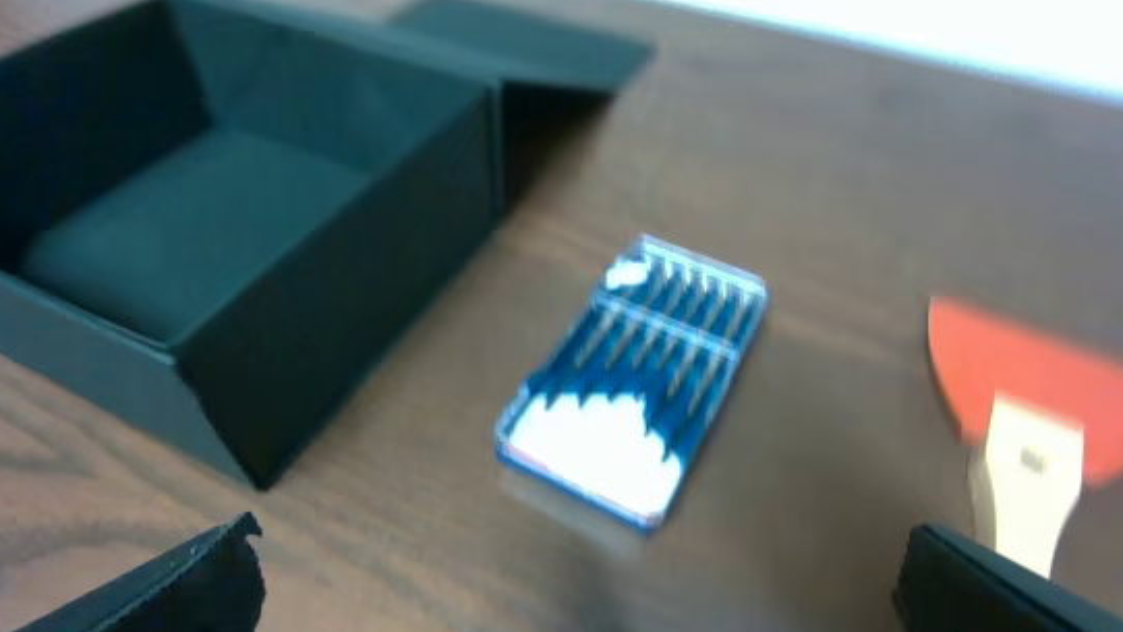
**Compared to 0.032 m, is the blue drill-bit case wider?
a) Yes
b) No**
a) Yes

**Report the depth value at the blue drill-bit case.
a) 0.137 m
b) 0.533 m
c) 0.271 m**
c) 0.271 m

